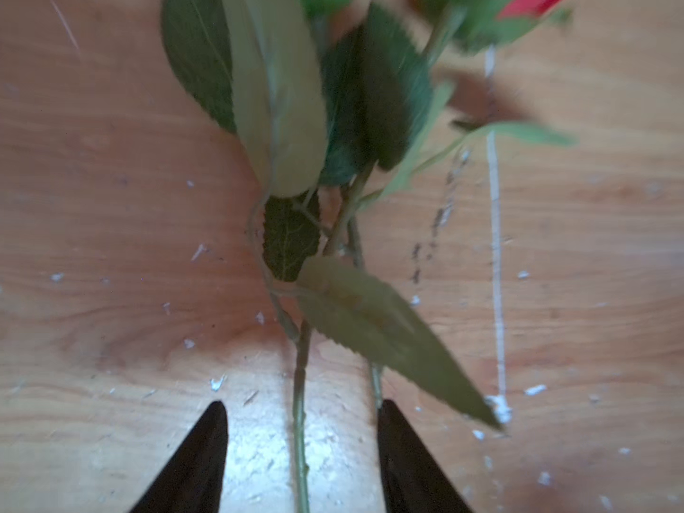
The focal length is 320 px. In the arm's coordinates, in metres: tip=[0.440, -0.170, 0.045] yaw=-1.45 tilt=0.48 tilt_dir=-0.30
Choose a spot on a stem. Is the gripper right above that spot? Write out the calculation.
Stem: pixel (303, 509)
Spot straight below the gripper: (280, 371)
Offset right in the picture ~ 0.009 m
Offset up in the picture ~ -0.054 m
Picture right, in the arm's axes = (cos(yaw), sin(yaw)) = (cos(-1.45), sin(-1.45)) = (0.121, -0.993)
Picture up, in the arm's axes = (-sin(yaw), cos(yaw)) = (0.993, 0.121)
Move = offset right * picture right + offset up * picture up = 0.009 * (0.121, -0.993) + (-0.054) * (0.993, 0.121) = (-0.053, -0.015) m
New position = tip + move = (0.440, -0.170) + (-0.053, -0.015) = (0.387, -0.185) m
Distance to move = sqrt((-0.053)**2 + (-0.015)**2) = 0.055 m
Lined up (within 0.02 m)? 0.055 >= 0.02, so no
